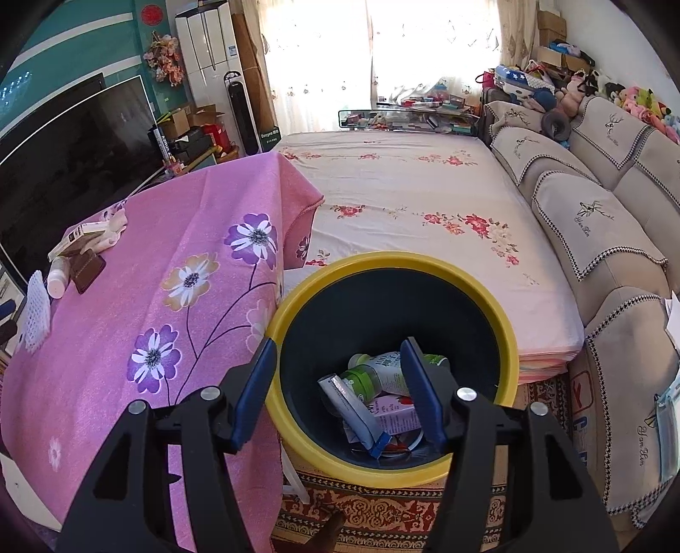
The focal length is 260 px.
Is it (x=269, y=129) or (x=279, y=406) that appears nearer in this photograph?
(x=279, y=406)

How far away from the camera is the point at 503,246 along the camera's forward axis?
2.981ft

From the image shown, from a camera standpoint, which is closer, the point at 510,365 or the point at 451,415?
the point at 451,415

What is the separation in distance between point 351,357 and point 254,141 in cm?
234.3

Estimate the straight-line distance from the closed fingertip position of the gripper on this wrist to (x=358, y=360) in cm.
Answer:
25.6

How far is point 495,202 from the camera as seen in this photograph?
3.684ft

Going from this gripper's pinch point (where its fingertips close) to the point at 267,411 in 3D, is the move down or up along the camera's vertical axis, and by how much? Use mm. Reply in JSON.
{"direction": "down", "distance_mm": 71}

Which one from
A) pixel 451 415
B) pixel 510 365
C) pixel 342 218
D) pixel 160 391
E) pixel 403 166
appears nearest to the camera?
pixel 451 415

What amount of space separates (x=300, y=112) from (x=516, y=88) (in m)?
2.054

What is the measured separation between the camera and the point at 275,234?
0.282m

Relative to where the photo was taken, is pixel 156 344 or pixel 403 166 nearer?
pixel 156 344

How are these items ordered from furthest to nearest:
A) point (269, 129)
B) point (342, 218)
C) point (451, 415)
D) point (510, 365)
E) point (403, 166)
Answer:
point (269, 129) > point (403, 166) > point (342, 218) > point (510, 365) > point (451, 415)

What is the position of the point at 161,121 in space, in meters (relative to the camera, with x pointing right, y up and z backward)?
(-1.327, 1.179, -1.365)

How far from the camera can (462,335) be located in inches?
10.40

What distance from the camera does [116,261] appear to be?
277mm

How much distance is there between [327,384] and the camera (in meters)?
0.275

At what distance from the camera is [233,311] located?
20.0 cm

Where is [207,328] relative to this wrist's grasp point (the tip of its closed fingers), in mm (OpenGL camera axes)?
(-107, -4, -61)

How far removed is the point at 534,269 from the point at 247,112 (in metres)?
2.376

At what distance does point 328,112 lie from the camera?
7.449 feet

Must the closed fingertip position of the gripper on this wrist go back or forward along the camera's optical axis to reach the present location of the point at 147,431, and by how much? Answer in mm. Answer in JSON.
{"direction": "back", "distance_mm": 81}

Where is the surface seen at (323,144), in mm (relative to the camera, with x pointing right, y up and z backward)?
(-107, 1041, -1843)

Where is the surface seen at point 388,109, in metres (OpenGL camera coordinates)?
(0.461, 1.530, -1.980)

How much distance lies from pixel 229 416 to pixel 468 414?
2.83 inches

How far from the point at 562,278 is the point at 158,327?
3.928ft

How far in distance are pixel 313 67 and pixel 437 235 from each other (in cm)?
220.1

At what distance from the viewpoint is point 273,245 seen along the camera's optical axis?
267 mm
